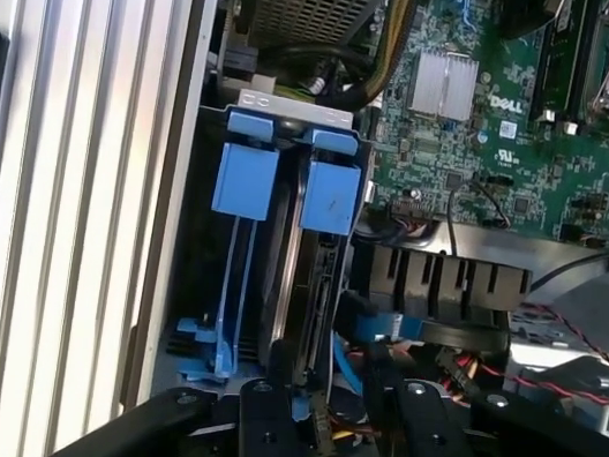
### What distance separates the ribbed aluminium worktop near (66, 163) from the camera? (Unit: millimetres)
303

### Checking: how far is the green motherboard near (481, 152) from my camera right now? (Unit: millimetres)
334

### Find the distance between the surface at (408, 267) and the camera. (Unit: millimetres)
252

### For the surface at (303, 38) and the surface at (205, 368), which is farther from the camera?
surface at (303, 38)

